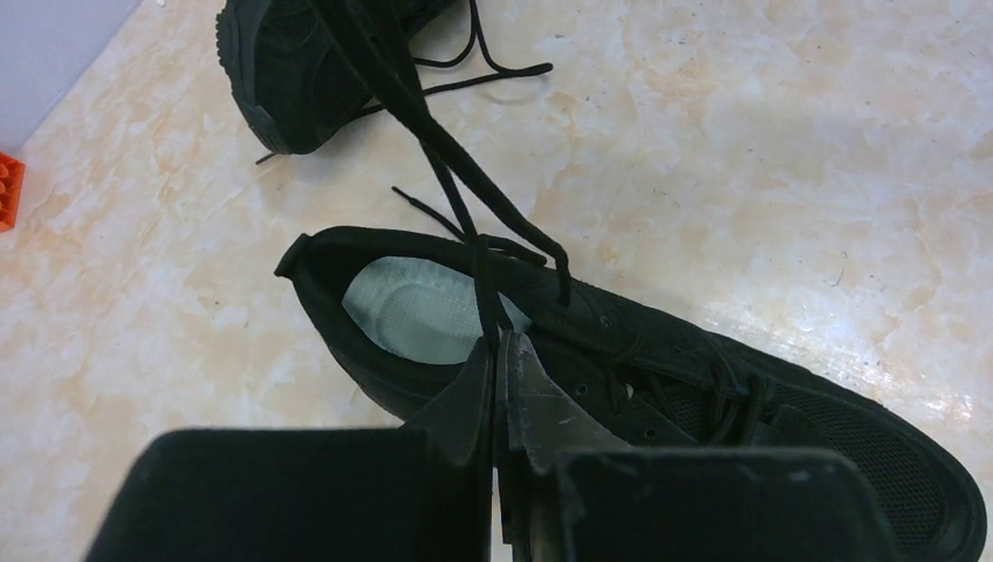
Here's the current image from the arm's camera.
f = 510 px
approach-axis distance from the fingertips to the smooth pale insole ... 54 millimetres
